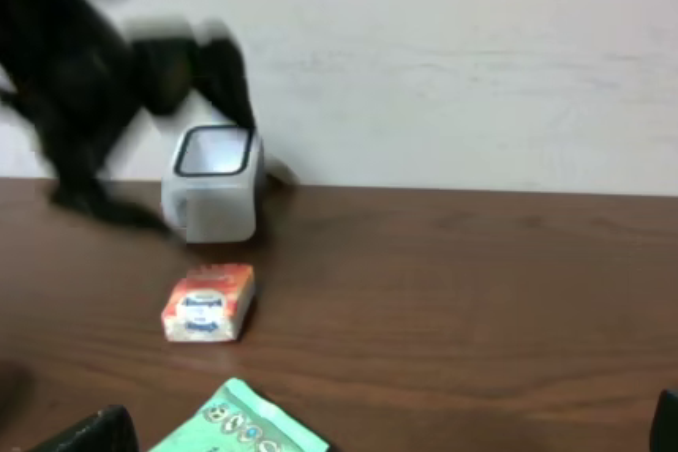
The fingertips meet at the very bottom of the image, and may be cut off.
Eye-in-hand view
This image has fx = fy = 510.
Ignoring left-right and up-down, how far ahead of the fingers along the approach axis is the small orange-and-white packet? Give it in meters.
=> ~0.249m
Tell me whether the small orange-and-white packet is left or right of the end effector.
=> Left
